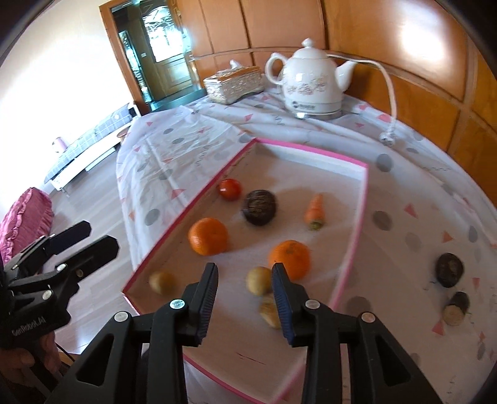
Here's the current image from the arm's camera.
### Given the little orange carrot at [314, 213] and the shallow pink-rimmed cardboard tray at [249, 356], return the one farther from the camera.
The little orange carrot

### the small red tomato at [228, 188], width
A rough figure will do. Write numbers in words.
Three centimetres

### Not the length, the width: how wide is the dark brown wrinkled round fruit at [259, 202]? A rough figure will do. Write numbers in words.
Four centimetres

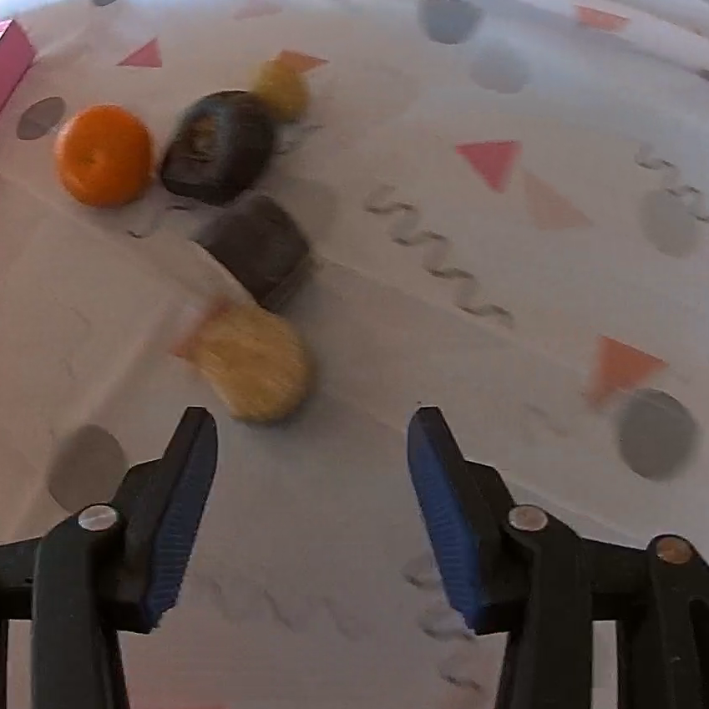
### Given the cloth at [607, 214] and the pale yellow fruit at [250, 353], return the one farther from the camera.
The cloth

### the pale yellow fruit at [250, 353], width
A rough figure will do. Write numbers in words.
Three centimetres

